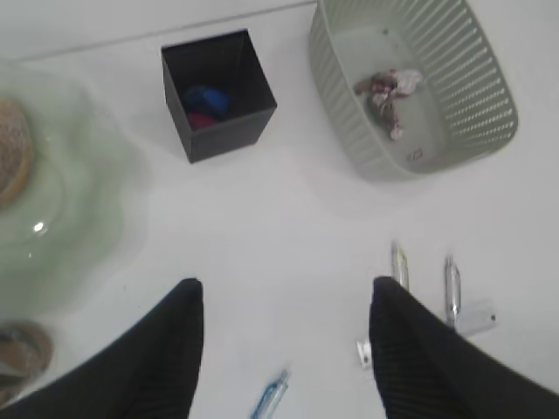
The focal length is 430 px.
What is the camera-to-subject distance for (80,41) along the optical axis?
42.2cm

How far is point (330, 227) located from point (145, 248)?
0.183 metres

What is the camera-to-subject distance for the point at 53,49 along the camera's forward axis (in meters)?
0.415

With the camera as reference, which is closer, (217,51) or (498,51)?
(217,51)

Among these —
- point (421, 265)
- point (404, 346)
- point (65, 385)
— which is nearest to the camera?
point (65, 385)

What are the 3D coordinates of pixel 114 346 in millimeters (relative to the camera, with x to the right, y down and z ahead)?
(-32, 29, 83)

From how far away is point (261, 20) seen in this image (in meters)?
0.469

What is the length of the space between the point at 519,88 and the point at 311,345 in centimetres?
39.4

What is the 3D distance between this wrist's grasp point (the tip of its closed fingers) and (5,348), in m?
0.262

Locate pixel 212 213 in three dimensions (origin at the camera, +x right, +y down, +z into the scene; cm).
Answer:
(-6.6, 1.7, 41.9)

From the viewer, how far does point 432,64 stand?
0.479m

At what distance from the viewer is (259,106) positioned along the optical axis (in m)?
0.368

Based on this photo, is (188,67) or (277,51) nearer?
(188,67)

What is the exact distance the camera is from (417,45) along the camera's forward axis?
0.487 metres

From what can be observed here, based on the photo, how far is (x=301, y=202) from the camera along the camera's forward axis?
17.38 inches

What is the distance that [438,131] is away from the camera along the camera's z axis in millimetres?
486

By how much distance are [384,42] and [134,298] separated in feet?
1.257

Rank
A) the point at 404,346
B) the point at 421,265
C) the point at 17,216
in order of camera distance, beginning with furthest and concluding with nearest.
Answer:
the point at 421,265 > the point at 17,216 > the point at 404,346

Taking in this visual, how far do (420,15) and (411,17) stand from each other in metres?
0.012

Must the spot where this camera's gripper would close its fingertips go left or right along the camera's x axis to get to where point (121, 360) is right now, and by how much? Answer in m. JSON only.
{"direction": "left", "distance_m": 0.031}

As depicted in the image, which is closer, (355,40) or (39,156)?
(39,156)

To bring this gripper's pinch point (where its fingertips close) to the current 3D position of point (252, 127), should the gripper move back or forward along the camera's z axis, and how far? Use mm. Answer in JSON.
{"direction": "forward", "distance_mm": 254}

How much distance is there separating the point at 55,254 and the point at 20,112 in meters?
0.125

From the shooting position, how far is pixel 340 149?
461mm

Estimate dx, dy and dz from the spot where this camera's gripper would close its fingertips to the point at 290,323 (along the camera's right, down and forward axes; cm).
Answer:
(0.7, 9.2, 29.6)

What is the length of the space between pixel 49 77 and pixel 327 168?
268mm

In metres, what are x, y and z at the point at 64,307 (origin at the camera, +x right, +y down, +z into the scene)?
(-0.188, 0.098, 0.377)
